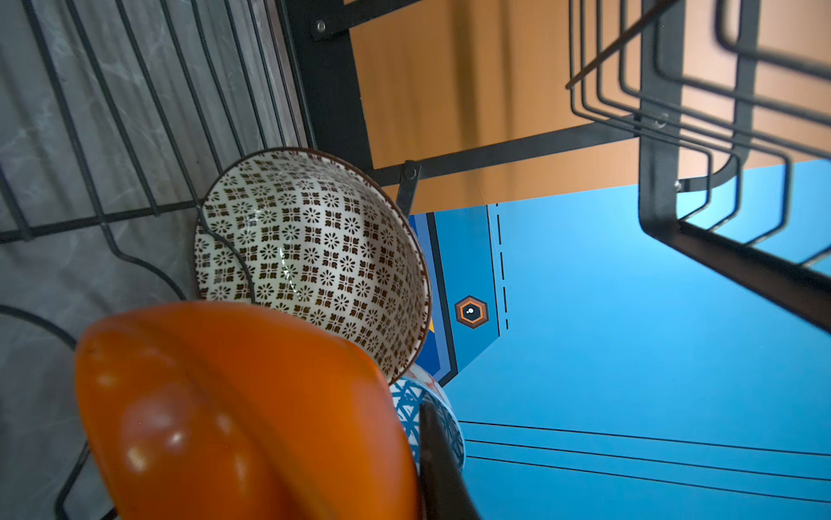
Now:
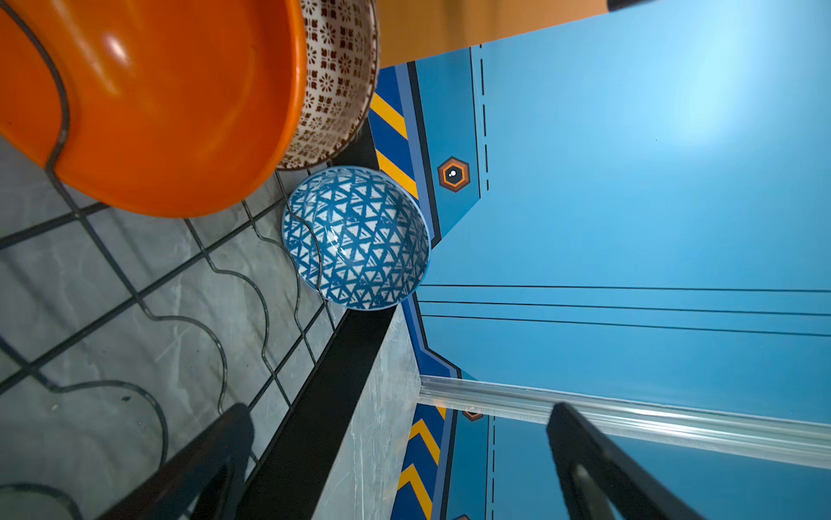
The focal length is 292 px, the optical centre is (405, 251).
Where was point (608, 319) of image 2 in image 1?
[652, 476]
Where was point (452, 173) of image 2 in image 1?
[469, 310]
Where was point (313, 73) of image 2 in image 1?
[347, 281]
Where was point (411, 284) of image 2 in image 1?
hidden
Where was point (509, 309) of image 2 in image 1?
[534, 454]
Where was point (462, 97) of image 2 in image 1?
[480, 244]
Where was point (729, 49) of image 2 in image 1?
[742, 225]
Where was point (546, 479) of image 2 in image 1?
out of view
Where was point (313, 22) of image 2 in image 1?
[352, 240]
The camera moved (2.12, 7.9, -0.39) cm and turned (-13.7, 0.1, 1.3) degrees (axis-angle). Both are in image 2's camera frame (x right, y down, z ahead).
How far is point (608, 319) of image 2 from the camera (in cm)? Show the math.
Same point in image 1: (652, 476)
Lens distortion: small, but non-square pixels can throw off triangulation
Depth by eye ≈ 46.1 cm
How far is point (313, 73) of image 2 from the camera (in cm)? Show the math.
Same point in image 1: (347, 281)
Lens distortion: small, but non-square pixels can throw off triangulation
Depth by eye ≈ 18.2 cm
